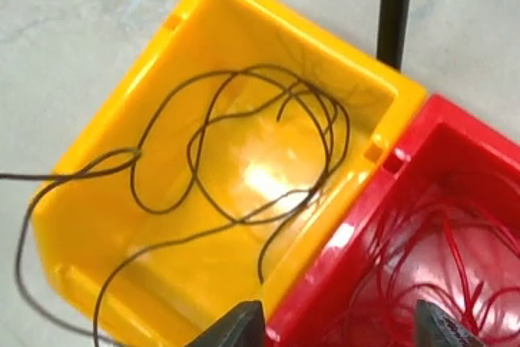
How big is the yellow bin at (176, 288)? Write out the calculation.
Physical size ≈ 17.3 cm
Edge pixels: (100, 323), (321, 29)
Size in the image = √((321 - 100)² + (323 - 29)²) = 368 px
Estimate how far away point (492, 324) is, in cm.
28.8
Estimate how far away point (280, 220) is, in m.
0.311
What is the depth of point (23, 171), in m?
0.342
